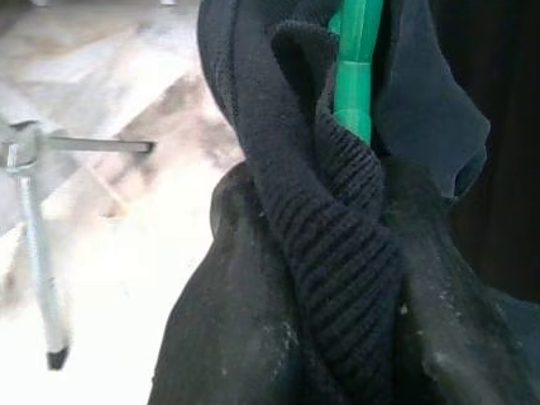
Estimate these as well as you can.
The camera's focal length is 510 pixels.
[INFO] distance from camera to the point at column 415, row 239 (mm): 66
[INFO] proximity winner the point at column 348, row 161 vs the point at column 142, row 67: point at column 348, row 161
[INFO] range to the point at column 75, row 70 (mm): 1239
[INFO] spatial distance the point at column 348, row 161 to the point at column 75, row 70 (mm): 1308
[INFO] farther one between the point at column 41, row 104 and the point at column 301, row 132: point at column 41, row 104
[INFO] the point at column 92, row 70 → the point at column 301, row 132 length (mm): 1271
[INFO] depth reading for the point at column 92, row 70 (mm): 1230
